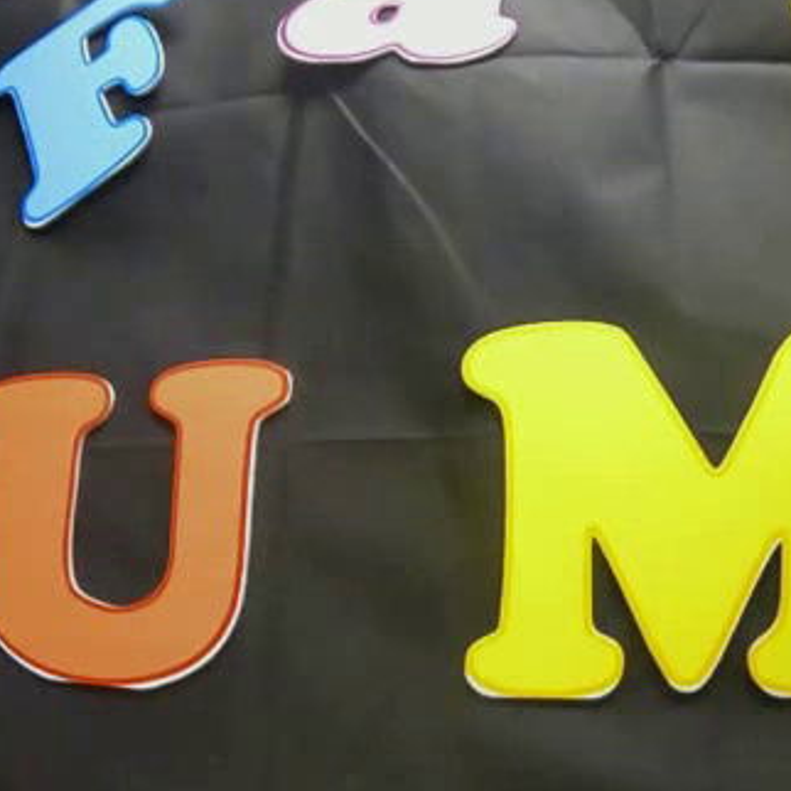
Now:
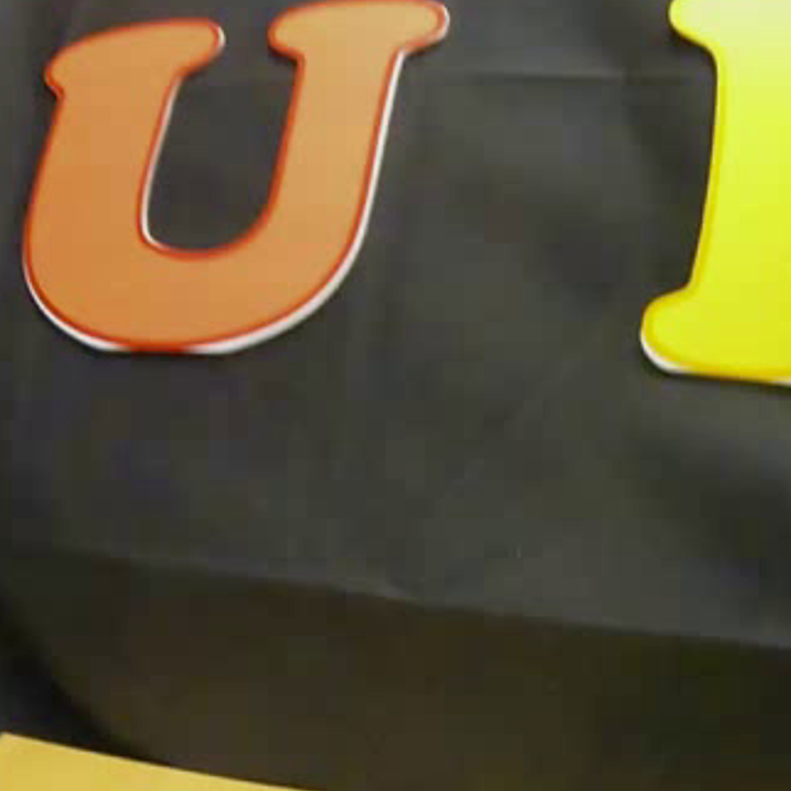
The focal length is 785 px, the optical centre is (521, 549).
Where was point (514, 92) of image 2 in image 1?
[348, 452]
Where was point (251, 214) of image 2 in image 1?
[155, 574]
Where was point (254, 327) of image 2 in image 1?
[167, 671]
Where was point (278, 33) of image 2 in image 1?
[156, 395]
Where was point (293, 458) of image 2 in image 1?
[205, 770]
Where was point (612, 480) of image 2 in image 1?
[454, 781]
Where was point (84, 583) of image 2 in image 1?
out of view
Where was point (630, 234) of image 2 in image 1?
[444, 582]
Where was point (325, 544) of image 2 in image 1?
out of view
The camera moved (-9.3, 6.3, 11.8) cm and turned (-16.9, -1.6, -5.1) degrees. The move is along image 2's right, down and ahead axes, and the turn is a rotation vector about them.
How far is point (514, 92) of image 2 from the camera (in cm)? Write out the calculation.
In image 1: (348, 452)
Lens distortion: too large to triangulate
Estimated depth ≈ 38.1 cm
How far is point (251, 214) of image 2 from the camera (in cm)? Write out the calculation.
In image 1: (155, 574)
Lens distortion: too large to triangulate
Estimated depth ≈ 40.9 cm
